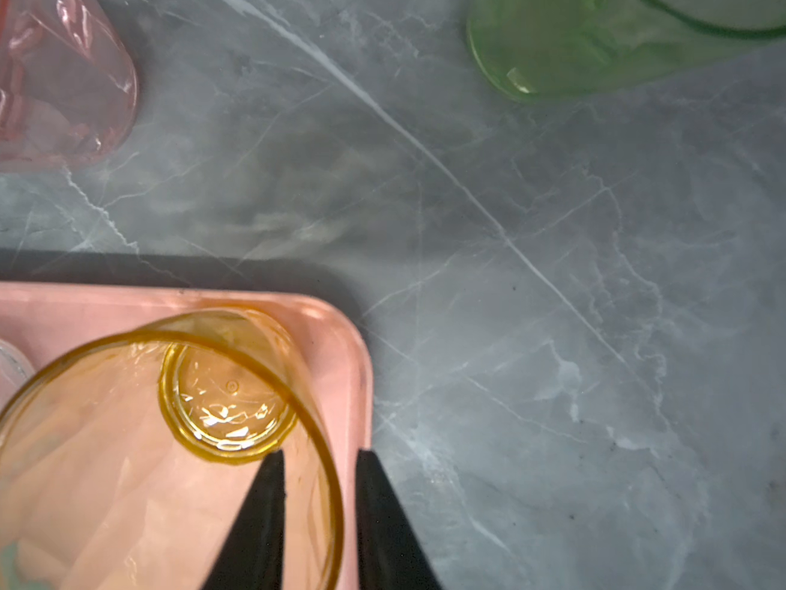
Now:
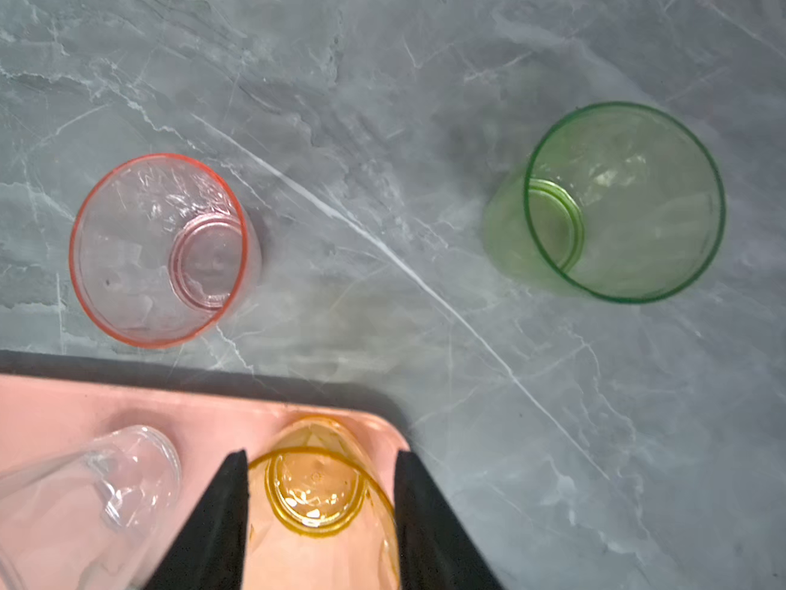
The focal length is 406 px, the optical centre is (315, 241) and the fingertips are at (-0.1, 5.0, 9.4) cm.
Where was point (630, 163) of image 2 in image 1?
out of view
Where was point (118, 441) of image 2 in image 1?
out of view
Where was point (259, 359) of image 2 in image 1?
[144, 232]
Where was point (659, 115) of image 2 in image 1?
out of view
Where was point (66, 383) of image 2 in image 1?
out of view
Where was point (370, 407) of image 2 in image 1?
[308, 289]
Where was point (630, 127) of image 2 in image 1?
out of view
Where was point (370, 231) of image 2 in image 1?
[303, 34]
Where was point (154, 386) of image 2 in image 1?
out of view
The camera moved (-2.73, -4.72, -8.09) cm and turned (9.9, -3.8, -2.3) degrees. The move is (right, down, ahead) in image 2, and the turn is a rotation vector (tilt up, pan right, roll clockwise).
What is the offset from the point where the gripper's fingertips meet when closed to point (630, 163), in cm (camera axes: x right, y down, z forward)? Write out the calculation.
In image 1: out of view, so can't triangulate
Estimated depth ≈ 20.3 cm
Right of the camera ≈ 15.7 cm
Down from the camera ≈ -3.7 cm
From the fingertips = (right, down, depth) − fingertips = (15.7, -3.7, 20.3) − (-0.1, 5.0, 9.4) = (15.8, -8.7, 10.9) cm
If I closed now, would that point be between the fingertips? no
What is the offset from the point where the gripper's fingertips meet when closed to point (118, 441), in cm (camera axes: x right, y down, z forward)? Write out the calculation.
In image 1: out of view, so can't triangulate
Estimated depth ≈ 24.8 cm
Right of the camera ≈ -12.2 cm
Down from the camera ≈ 11.5 cm
From the fingertips = (right, down, depth) − fingertips = (-12.2, 11.5, 24.8) − (-0.1, 5.0, 9.4) = (-12.1, 6.5, 15.4) cm
If I closed now, would that point be between the fingertips? no
